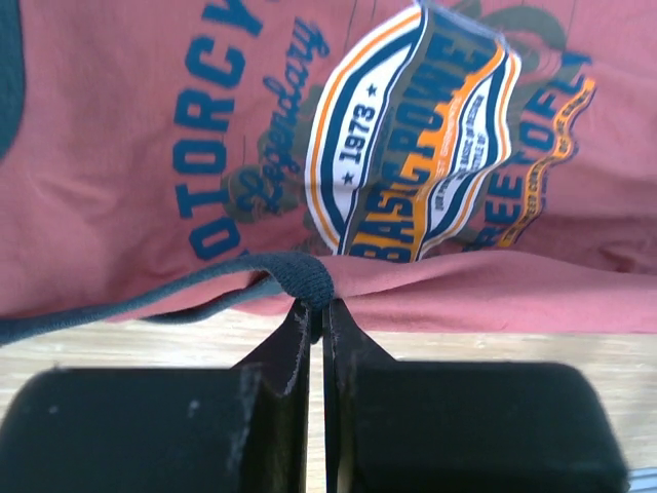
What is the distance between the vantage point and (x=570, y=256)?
315 mm

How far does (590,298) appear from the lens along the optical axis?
201mm

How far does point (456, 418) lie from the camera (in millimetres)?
32

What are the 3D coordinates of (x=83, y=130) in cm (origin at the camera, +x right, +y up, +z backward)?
(-11.2, 5.3, -18.1)

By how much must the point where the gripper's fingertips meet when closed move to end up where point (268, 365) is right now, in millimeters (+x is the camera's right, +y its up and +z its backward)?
(-9, -5, 69)

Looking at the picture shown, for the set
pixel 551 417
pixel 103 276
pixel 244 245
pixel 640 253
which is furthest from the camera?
pixel 640 253

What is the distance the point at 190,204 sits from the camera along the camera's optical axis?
0.216 metres

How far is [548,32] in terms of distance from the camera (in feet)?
0.789

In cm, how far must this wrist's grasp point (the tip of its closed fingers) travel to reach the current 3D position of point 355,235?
10.8

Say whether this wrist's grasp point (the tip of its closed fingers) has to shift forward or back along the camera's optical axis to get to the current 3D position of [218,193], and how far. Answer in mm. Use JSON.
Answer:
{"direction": "forward", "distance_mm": 69}

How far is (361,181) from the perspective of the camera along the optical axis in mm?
242

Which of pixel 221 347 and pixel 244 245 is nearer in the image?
pixel 244 245

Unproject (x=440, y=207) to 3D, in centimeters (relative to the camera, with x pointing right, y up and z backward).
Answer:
(7.3, 2.7, -26.6)

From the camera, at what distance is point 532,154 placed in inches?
10.69

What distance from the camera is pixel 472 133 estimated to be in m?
0.250

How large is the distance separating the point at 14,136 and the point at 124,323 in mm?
114

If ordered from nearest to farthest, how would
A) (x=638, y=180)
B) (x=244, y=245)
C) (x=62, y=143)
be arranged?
(x=62, y=143)
(x=244, y=245)
(x=638, y=180)

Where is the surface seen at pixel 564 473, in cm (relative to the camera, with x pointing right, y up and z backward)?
(1.7, -1.6, -2.9)

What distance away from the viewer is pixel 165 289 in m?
0.206

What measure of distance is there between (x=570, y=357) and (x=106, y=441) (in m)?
0.452

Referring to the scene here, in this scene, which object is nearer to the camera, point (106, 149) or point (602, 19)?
point (106, 149)

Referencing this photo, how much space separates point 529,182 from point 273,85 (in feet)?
0.616

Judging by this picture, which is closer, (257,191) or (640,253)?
(257,191)

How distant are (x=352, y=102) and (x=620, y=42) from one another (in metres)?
0.188

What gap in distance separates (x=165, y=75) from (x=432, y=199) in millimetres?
169

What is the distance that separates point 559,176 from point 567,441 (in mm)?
302

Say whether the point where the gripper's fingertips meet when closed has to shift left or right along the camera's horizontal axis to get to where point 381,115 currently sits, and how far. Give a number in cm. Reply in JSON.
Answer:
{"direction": "right", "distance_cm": 3.3}
